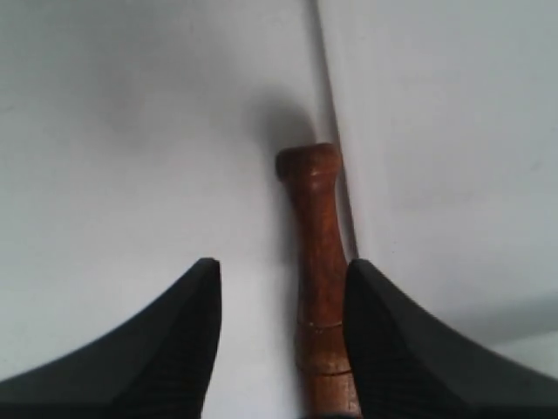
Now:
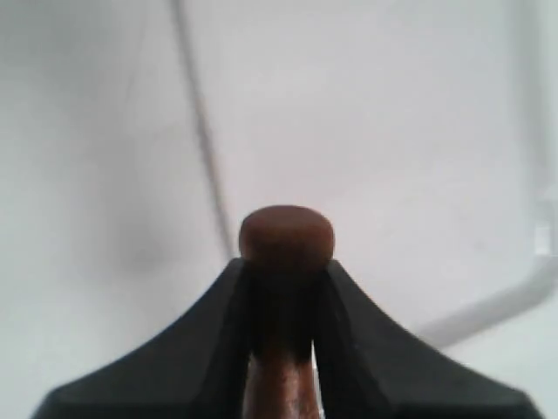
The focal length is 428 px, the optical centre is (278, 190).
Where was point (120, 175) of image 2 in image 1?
[221, 47]
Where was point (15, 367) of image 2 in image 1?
[89, 250]
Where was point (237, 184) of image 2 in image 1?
[358, 78]
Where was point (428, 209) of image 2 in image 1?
out of view
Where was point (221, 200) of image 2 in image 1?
[336, 96]
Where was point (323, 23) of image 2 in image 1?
out of view
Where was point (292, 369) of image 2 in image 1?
on the gripper
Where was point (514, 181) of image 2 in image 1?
out of view
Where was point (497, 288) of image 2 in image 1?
out of view
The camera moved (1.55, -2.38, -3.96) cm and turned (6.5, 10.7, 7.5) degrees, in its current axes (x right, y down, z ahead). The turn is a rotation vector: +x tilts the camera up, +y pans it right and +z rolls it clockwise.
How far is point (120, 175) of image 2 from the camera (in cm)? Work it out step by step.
Same point in image 1: (221, 47)
Lens distortion: small
With the camera's turn undone = (221, 47) rotated by (-6.5, -10.7, -7.5) degrees = (124, 108)
Disparity in y = 108 - 175 = -67 px
Pixels from centre = 108 - 190 = -82 px
Depth = (focal length * move down - pixels from centre * move ahead) / disparity = (428 * (-2.38) - (-82) * (-3.96)) / (-67) = (-1018.64 - 324.72) / (-67) = -1343.36 / (-67) = 20.1 cm
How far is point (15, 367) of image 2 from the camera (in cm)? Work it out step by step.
Same point in image 1: (89, 250)
Lens distortion: small
With the camera's turn undone = (89, 250) rotated by (-6.5, -10.7, -7.5) degrees = (-9, 344)
Disparity in x = -9 - 15 = -24 px
Pixels from centre = -9 - 278 = -287 px
Depth = (focal length * move right - pixels from centre * move ahead) / disparity = (428 * 1.55 - (-287) * (-3.96)) / (-24) = (663.4 - 1136.52) / (-24) = -473.12 / (-24) = 19.7 cm
